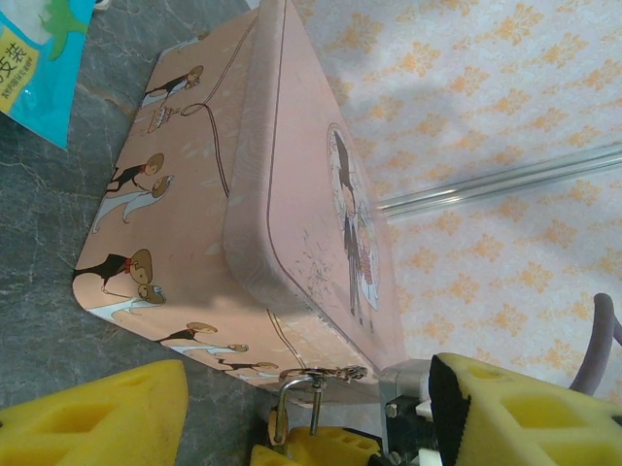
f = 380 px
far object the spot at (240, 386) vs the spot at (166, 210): spot at (240, 386)
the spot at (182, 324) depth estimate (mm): 154
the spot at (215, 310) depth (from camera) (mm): 138
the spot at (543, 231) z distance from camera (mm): 718
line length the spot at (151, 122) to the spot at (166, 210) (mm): 66
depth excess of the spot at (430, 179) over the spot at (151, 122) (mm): 594
